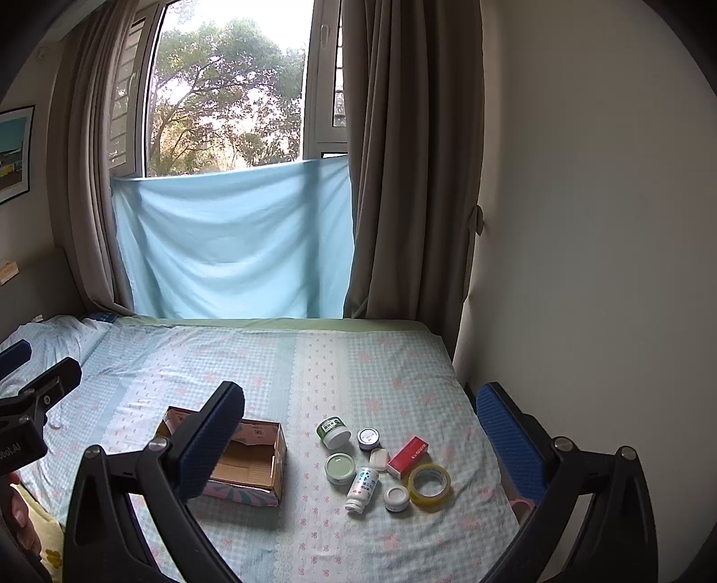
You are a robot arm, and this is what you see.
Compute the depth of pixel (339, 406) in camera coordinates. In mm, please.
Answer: about 729 mm
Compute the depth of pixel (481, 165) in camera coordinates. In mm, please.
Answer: about 823 mm
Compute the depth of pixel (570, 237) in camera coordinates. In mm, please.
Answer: about 493 mm
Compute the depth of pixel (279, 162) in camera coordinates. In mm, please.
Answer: about 1036 mm
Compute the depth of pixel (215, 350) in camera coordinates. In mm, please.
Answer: about 893 mm
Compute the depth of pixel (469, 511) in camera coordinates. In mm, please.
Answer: about 440 mm
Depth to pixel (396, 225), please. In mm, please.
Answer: about 928 mm
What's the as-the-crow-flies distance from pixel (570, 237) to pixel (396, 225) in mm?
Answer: about 585 mm
